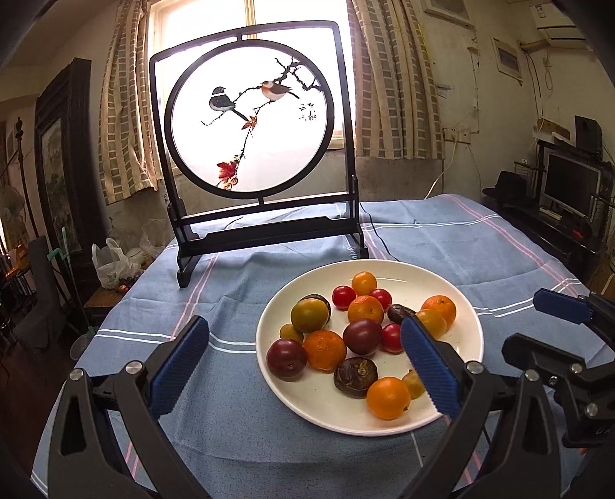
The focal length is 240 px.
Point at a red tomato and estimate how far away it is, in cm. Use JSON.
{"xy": [342, 297], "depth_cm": 29.2}
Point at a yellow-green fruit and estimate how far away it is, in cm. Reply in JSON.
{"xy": [308, 314], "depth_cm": 23.6}
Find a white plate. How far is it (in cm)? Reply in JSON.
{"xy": [312, 395], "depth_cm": 19.5}
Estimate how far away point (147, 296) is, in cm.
35.8
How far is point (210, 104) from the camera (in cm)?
32.2
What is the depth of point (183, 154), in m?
0.351
